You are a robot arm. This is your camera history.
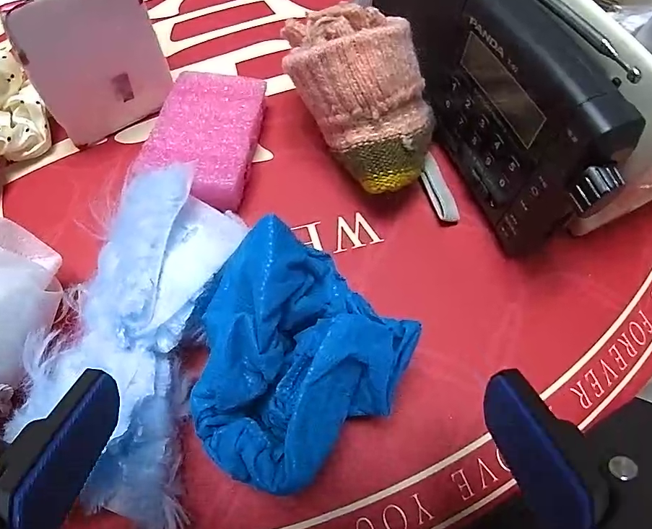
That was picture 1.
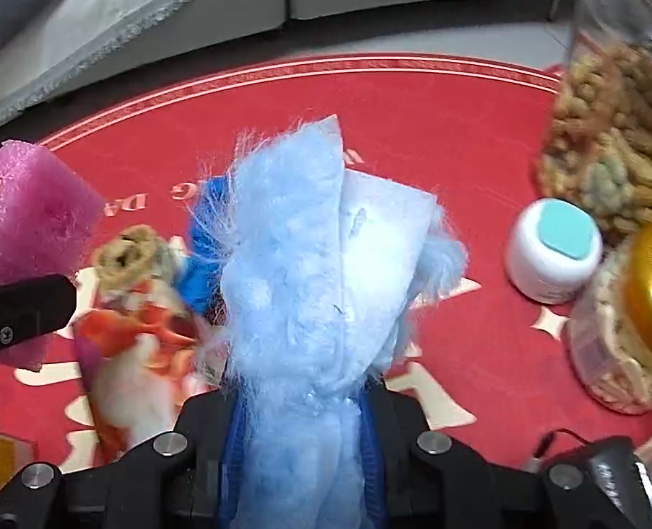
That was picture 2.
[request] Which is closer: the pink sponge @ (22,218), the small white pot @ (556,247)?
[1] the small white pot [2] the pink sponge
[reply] 2
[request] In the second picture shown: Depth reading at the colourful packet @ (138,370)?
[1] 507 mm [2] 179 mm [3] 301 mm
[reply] 2
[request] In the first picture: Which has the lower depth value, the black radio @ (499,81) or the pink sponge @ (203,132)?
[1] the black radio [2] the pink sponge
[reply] 1
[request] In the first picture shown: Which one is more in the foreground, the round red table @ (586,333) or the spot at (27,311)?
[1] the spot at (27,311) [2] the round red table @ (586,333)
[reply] 1
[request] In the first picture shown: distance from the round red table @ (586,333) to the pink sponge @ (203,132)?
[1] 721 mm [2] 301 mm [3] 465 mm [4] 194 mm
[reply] 4
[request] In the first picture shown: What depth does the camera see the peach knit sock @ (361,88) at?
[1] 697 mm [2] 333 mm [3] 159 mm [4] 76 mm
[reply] 3
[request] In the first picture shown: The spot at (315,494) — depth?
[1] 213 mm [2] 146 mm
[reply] 2
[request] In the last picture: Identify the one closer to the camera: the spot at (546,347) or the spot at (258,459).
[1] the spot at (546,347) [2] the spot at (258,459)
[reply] 2
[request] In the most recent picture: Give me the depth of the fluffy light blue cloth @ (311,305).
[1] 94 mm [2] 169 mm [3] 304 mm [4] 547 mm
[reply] 1
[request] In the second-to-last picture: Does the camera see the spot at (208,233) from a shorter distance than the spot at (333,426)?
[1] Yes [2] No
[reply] 2
